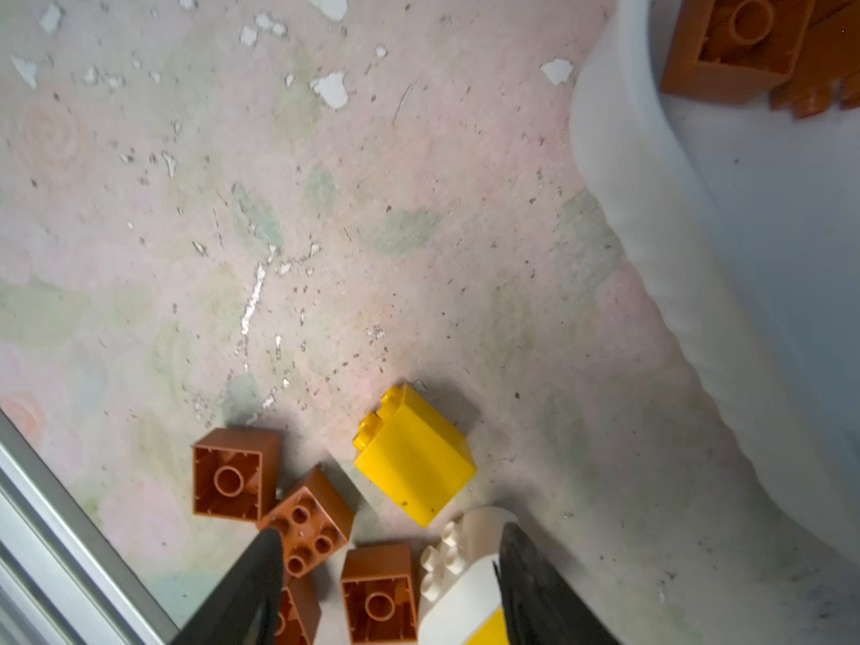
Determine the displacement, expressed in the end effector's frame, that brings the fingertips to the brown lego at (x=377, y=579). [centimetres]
0.1 left; 7.5 down; 3.8 forward

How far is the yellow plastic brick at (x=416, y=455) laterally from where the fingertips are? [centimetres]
1.4 right

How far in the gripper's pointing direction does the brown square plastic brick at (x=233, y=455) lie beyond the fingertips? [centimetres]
6.7

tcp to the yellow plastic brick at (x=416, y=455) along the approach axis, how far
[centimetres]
4.6

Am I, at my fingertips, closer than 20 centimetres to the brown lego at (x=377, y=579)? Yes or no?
Yes

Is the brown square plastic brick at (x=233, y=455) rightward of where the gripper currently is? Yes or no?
No

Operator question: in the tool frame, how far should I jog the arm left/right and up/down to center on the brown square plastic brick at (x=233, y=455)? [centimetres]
6.8 left; 3.4 down

